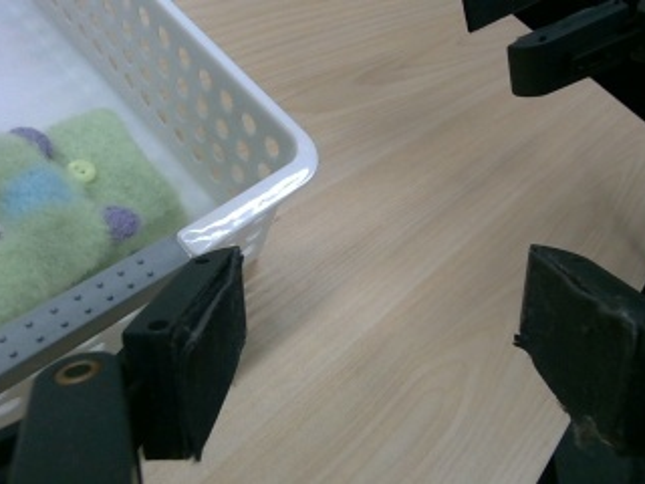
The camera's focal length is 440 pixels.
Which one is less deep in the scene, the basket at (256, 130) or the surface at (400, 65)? basket at (256, 130)
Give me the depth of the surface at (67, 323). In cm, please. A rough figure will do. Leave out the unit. 11
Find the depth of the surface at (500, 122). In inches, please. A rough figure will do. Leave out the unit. 14
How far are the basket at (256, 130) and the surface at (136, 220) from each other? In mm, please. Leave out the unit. 63
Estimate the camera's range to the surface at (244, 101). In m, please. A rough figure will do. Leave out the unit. 0.18
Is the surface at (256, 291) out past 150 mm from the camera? Yes
